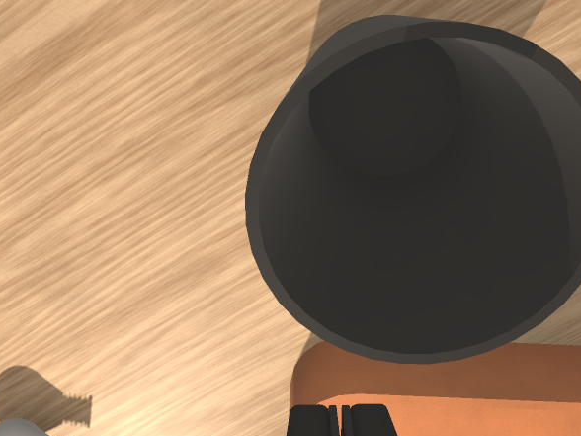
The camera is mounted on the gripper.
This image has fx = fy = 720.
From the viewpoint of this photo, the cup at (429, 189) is twenty-three centimetres away.
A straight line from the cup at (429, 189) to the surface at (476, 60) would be five centimetres long.
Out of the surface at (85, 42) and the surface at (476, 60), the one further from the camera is the surface at (85, 42).
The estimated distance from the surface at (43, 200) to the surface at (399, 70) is thirteen centimetres.
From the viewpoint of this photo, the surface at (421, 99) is twenty-four centimetres away.
